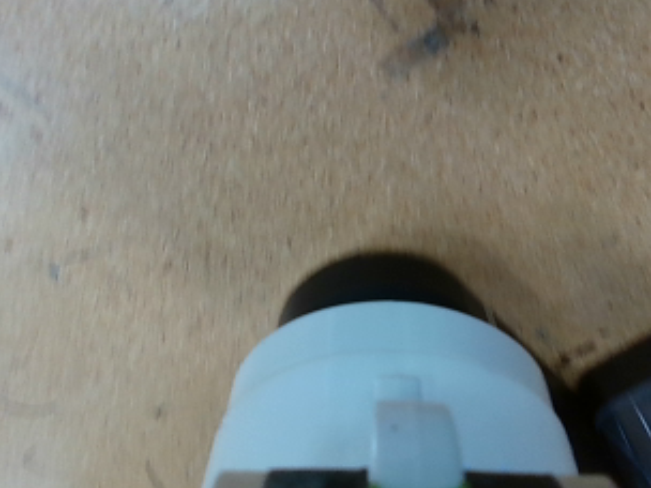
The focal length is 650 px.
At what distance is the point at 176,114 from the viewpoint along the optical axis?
307mm

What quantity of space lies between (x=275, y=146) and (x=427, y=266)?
4.13 inches

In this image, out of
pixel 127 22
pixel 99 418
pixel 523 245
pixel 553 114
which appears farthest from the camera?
pixel 99 418

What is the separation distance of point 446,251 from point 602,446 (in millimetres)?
158

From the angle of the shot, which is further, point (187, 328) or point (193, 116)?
point (187, 328)

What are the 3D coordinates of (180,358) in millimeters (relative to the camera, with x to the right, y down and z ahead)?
(-87, 69, 398)

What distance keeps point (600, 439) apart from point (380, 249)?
18.3cm

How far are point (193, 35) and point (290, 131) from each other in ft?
0.20

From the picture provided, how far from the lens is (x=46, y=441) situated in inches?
17.26

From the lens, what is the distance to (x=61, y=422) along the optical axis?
42.8 centimetres

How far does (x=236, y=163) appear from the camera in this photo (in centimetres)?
32.3

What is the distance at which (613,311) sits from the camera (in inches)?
15.21

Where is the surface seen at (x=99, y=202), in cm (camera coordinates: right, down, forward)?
(-11.4, -2.1, 33.4)

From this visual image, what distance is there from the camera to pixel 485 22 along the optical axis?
0.29 meters

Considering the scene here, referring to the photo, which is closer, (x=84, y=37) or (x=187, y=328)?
(x=84, y=37)

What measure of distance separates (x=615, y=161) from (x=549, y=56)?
7.0cm

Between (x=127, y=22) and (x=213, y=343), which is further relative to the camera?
(x=213, y=343)

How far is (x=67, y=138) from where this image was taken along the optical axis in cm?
31.3

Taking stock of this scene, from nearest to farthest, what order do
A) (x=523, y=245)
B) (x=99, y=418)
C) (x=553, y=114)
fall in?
(x=553, y=114) → (x=523, y=245) → (x=99, y=418)

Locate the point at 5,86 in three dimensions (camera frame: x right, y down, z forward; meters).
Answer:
(-0.143, -0.071, 0.298)

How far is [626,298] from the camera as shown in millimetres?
381

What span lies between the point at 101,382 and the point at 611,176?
12.46 inches

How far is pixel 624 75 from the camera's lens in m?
0.30
